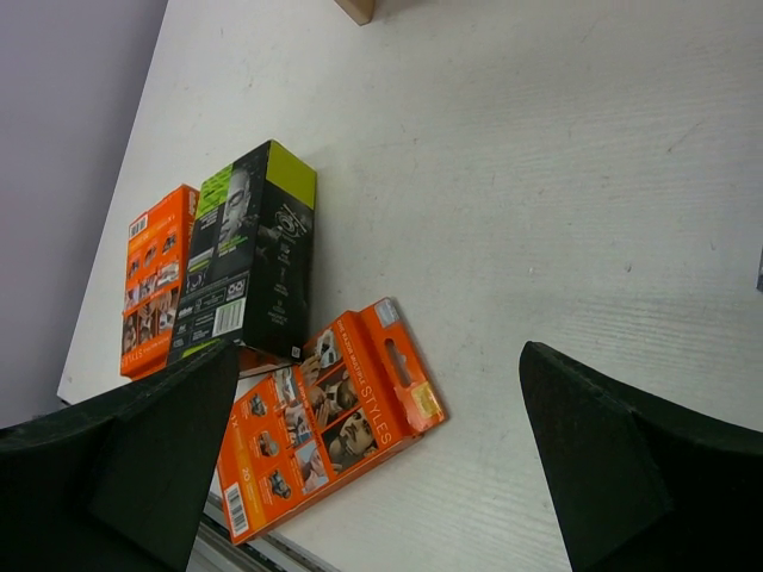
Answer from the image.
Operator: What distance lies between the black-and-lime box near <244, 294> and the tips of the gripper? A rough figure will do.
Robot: 0.20 meters
